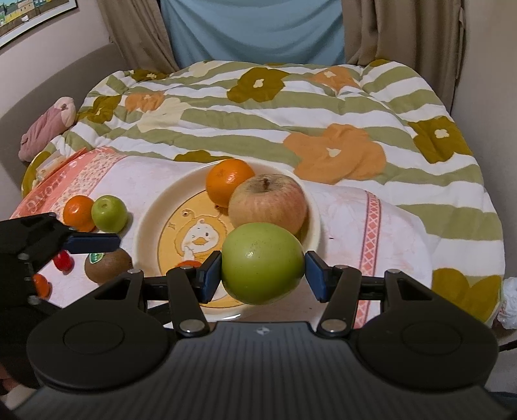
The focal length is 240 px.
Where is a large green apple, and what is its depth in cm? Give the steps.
Position in the image: (262, 258)
Endpoints: (222, 263), (304, 263)
Apparent size = 304 - 222 = 82 px
Real size ≈ 4.4 cm
Distance from the camera = focal length * real size / apparent size = 240 * 4.4 / 82 = 12.9 cm
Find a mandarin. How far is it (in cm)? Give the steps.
Position in the image: (228, 174)
Endpoints: (210, 198), (242, 160)
Apparent size = sqrt((242 - 210)^2 + (198 - 160)^2) = 50 px
Real size ≈ 5.7 cm
Distance from the camera = focal length * real size / apparent size = 240 * 5.7 / 50 = 27.4 cm
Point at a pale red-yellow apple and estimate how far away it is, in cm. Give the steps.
Position in the image: (273, 199)
Endpoints: (231, 197), (307, 206)
Apparent size = sqrt((307 - 231)^2 + (206 - 197)^2) = 77 px
Real size ≈ 7.1 cm
Distance from the camera = focal length * real size / apparent size = 240 * 7.1 / 77 = 22.1 cm
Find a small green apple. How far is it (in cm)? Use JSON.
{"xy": [108, 209], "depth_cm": 27.0}
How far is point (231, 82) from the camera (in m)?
0.95
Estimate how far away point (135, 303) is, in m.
0.06
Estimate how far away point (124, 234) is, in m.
0.29
